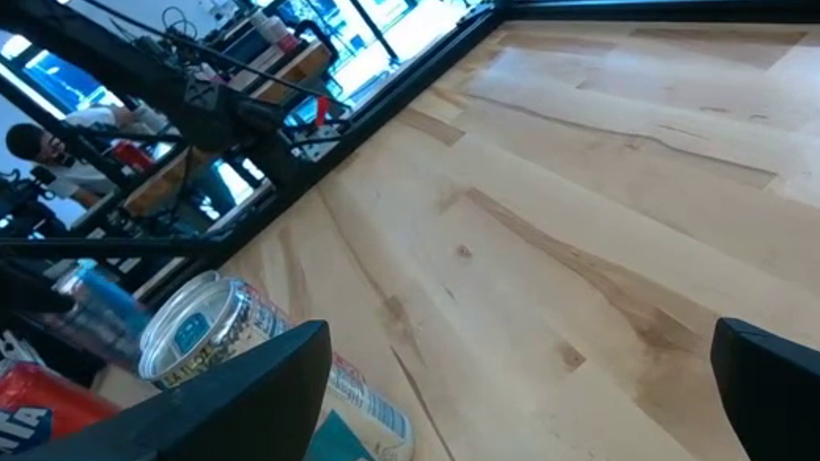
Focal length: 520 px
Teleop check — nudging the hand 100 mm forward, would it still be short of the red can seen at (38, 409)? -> Yes.
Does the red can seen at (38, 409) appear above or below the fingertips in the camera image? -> Below.
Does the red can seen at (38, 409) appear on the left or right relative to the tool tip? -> Left.
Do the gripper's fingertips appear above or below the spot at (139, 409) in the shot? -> Above.
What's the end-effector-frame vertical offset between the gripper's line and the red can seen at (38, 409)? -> Down 175 mm.
